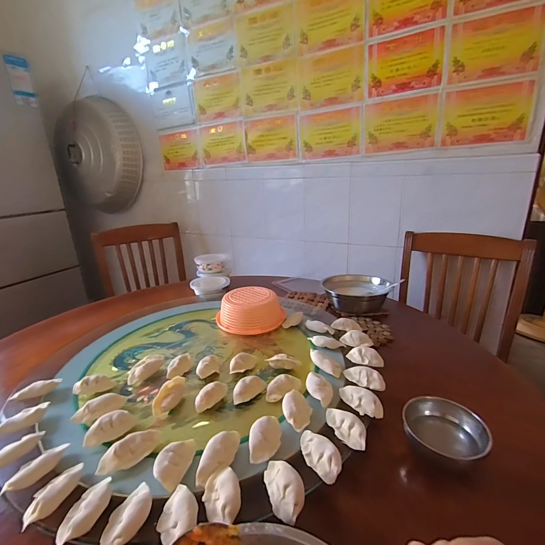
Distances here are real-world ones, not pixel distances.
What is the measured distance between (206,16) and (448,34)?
973mm

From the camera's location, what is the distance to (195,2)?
4.351ft

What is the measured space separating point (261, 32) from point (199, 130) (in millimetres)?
485

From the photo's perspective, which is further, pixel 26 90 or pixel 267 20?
pixel 26 90

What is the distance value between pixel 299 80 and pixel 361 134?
13.30 inches

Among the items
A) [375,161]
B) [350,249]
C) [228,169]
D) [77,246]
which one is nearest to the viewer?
[375,161]

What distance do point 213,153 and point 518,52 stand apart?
1176 mm

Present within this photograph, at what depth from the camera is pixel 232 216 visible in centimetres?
155.7

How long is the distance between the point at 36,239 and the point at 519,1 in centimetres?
217.3

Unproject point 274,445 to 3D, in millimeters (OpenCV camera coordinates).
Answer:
(2, 236, 419)

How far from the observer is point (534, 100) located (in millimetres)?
971

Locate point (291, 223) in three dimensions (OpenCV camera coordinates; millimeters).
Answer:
(91, -232, 1455)

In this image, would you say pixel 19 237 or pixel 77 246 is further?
pixel 77 246

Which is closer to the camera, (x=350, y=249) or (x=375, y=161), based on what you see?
(x=375, y=161)

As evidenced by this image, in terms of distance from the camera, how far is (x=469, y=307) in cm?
112.8

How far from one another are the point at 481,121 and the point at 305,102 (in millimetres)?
639

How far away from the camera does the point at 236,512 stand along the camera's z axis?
33.5 cm

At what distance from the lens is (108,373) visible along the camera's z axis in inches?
23.00

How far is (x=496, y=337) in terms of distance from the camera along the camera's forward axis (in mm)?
1152

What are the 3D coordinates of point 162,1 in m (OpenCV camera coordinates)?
(-0.501, -1.241, 1.404)

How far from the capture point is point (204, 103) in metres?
1.424

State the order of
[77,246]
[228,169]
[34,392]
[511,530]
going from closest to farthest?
[511,530] → [34,392] → [228,169] → [77,246]

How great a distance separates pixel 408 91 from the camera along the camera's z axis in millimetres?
1096
